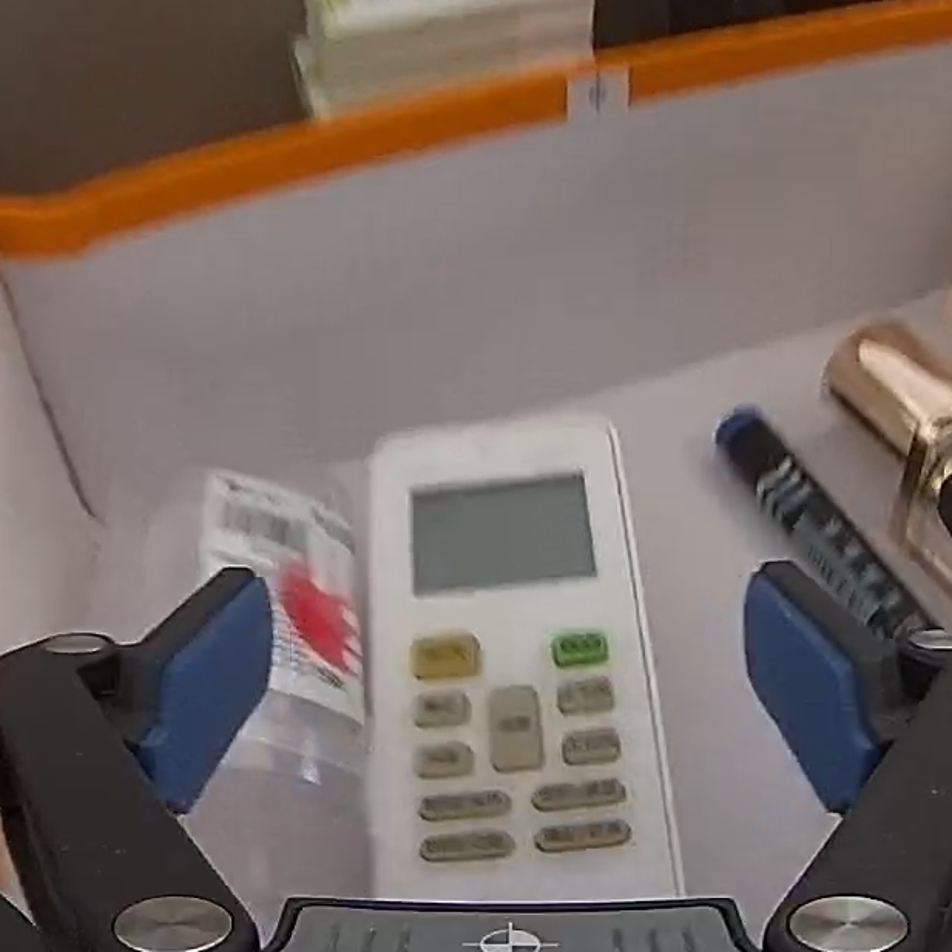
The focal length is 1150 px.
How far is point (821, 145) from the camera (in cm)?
28.6
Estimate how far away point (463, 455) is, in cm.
24.6
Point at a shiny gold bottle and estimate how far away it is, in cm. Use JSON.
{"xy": [900, 386], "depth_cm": 27.1}
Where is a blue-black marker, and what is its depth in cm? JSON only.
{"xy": [804, 508], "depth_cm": 27.1}
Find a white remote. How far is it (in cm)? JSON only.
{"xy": [513, 633], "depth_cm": 21.7}
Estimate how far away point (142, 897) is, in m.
0.063
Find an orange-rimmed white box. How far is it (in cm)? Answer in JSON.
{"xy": [266, 168], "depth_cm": 23.8}
